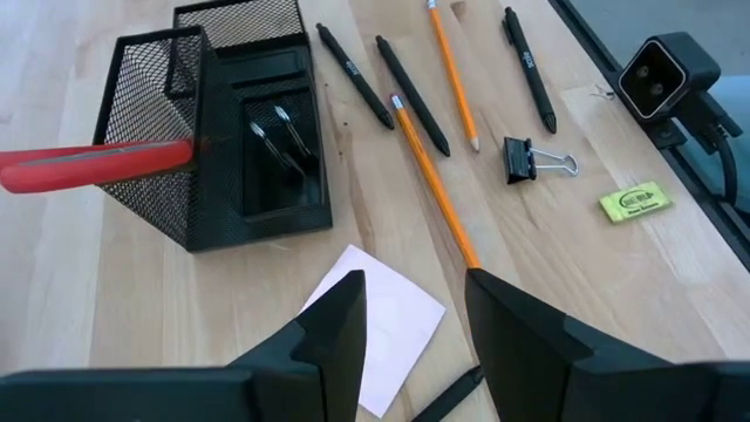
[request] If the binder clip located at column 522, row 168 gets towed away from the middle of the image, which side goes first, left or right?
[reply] Right.
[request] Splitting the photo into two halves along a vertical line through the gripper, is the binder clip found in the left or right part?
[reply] Right.
